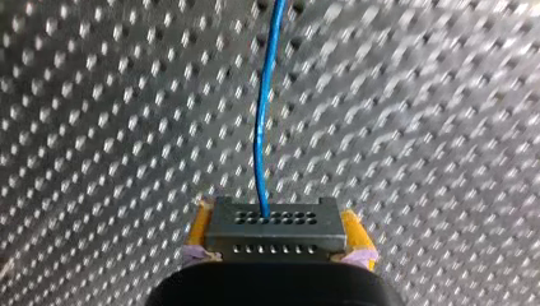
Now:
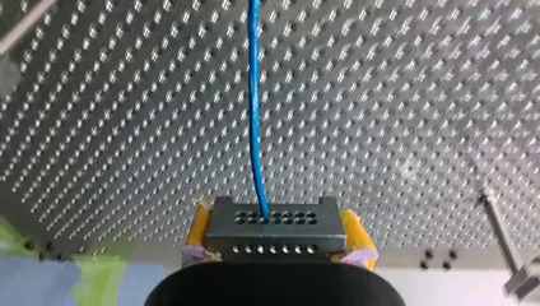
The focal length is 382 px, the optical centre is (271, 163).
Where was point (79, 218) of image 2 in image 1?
out of view
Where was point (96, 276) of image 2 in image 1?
out of view
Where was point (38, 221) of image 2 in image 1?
out of view
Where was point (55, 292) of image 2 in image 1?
out of view
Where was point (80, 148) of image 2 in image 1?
out of view
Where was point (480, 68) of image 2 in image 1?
out of view
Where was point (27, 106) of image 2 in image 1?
out of view
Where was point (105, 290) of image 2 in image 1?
out of view
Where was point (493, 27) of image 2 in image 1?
out of view
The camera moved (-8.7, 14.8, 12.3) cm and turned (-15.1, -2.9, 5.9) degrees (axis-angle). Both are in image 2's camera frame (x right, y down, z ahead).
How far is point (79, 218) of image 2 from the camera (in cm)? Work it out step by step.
Same point in image 1: out of view, so can't triangulate
Depth by eye ≈ 46.5 cm
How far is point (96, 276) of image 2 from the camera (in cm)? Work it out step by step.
Same point in image 1: out of view, so can't triangulate
Depth by eye ≈ 56.1 cm
